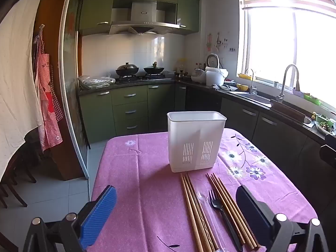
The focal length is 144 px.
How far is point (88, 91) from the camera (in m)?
1.372
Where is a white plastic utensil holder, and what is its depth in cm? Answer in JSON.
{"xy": [196, 144], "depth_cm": 36.1}
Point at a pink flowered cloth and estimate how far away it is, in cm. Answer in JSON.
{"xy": [139, 185], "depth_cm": 35.6}
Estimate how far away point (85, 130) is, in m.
1.592
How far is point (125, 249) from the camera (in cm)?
21.0
